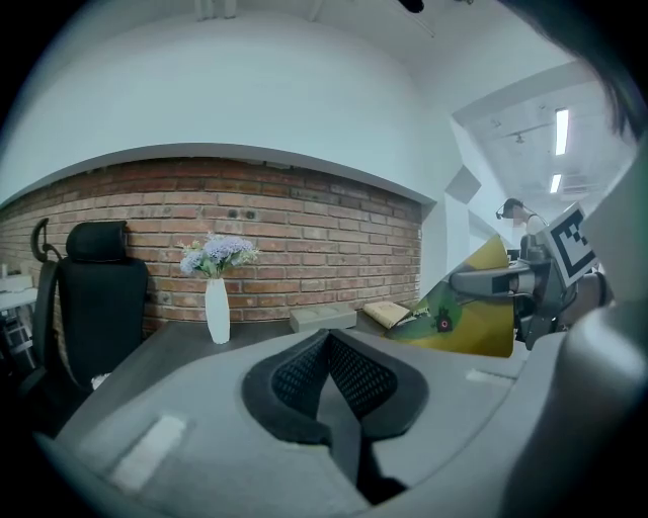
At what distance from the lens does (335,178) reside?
0.71m

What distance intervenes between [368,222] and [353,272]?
0.28m

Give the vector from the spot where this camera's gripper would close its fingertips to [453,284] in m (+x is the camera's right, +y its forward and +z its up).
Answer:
(0.167, 0.065, 0.014)

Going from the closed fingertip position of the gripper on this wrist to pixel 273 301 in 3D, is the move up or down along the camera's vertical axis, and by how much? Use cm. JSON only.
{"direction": "down", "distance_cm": 14.1}

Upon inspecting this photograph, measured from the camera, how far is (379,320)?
0.61m

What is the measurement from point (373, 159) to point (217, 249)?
72.4cm

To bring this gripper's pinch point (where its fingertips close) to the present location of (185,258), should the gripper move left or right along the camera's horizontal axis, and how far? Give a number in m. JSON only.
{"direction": "left", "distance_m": 0.387}

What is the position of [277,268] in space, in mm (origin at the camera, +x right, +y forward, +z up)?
(-204, 620, -51)

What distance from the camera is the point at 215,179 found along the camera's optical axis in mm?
504

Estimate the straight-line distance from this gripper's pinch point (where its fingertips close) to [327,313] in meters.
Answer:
0.49

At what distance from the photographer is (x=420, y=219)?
3.210ft

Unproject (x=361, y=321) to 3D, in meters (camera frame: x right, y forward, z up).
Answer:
(0.156, 0.640, -0.289)

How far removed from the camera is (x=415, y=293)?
0.97 m

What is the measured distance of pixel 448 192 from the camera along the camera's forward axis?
82.0 centimetres

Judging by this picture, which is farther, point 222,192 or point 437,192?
point 437,192

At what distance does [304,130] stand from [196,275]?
71.5cm

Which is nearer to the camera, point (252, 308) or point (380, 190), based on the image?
point (252, 308)

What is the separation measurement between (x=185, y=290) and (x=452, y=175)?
1506mm

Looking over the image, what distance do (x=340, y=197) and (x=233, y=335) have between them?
0.75 meters

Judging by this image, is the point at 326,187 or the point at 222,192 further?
the point at 326,187

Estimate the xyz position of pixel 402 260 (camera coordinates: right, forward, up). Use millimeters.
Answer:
(476, 904, -26)

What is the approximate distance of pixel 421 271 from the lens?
0.98m

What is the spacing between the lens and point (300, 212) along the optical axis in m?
0.65

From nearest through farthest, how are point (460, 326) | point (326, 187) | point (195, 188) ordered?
point (460, 326)
point (195, 188)
point (326, 187)

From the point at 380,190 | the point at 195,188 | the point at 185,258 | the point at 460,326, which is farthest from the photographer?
the point at 380,190

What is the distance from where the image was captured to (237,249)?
381 mm

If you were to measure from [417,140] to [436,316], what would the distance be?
1.15 m
